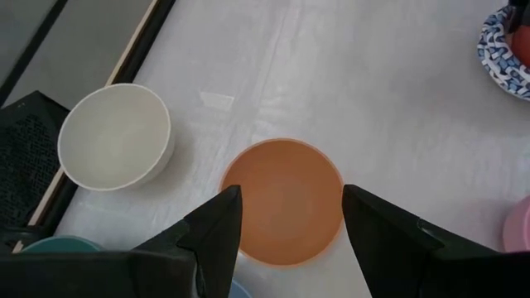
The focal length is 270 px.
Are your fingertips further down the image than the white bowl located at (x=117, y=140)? Yes.
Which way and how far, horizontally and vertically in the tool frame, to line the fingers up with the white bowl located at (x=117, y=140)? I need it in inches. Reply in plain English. To center the white bowl located at (x=117, y=140) on the tool axis, the gripper moves 9.4 in left and 2.6 in down.
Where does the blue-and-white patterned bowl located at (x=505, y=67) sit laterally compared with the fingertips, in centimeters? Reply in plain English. Compared with the fingertips, the blue-and-white patterned bowl located at (x=505, y=67) sits off to the side by 31.7 cm right.
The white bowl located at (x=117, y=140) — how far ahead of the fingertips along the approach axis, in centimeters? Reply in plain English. Along the gripper's pointing direction, the white bowl located at (x=117, y=140) lies ahead of the fingertips by 28.9 cm.
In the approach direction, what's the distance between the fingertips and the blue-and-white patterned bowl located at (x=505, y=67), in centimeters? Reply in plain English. The blue-and-white patterned bowl located at (x=505, y=67) lies ahead of the gripper tips, along the gripper axis, by 28.8 cm.
